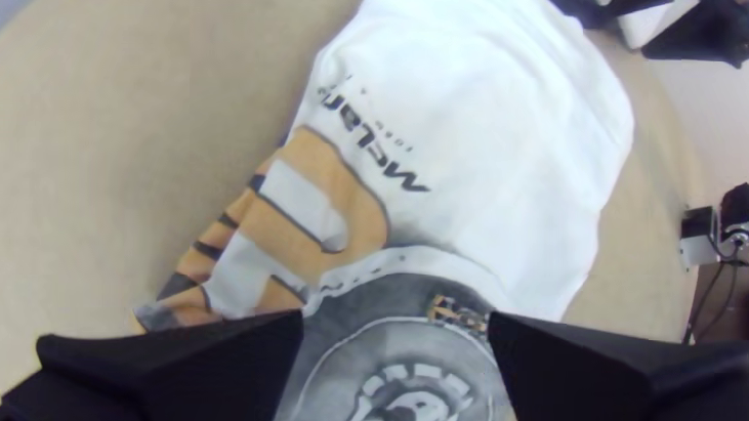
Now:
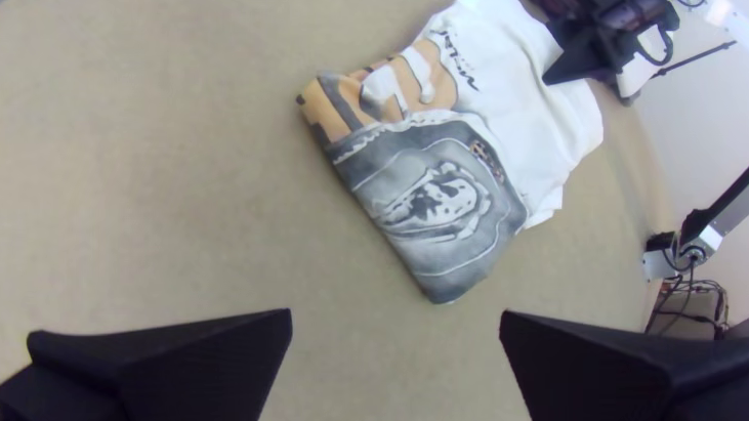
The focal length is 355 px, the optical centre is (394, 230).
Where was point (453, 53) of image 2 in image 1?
[364, 138]
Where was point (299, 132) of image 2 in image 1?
hidden
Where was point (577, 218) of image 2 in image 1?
[606, 258]
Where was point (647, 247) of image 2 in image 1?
[683, 231]
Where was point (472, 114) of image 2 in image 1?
[423, 246]
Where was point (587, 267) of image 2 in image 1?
[620, 310]
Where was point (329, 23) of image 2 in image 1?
[167, 126]
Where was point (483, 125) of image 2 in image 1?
[446, 255]
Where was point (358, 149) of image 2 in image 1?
hidden
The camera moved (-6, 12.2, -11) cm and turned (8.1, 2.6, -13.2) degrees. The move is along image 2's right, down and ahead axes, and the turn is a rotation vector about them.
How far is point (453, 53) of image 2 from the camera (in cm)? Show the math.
Same point in image 1: (364, 138)
Lens distortion: too large to triangulate
Depth by eye: about 26.2 cm
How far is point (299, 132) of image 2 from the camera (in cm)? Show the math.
Same point in image 1: hidden, so can't triangulate
Depth by eye: about 24.3 cm
